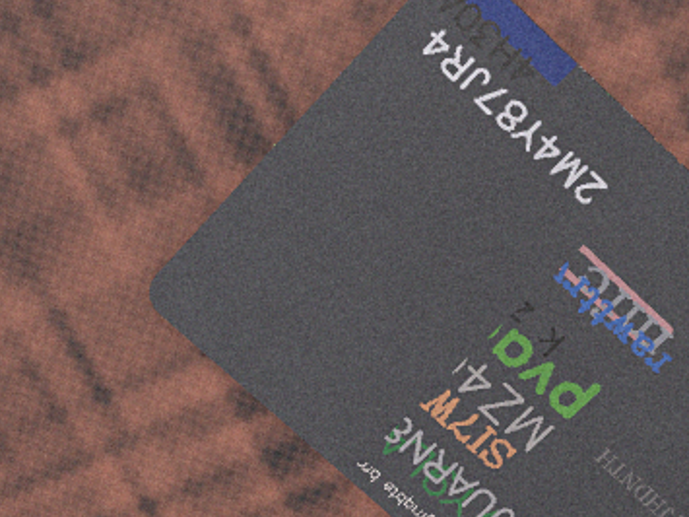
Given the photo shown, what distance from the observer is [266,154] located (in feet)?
0.571

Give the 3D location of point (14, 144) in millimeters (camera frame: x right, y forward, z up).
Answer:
(-37, 180, 13)

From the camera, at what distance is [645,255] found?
0.557 ft

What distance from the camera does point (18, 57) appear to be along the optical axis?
0.580ft

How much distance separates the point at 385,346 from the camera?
0.179m

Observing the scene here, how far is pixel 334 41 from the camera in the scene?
17.0 centimetres

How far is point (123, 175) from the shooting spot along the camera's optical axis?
179mm

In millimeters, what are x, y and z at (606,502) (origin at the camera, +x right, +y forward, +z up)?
(30, 180, -28)

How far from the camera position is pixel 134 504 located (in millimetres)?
192

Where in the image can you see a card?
[569, 366]

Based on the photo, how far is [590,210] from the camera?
0.169 metres
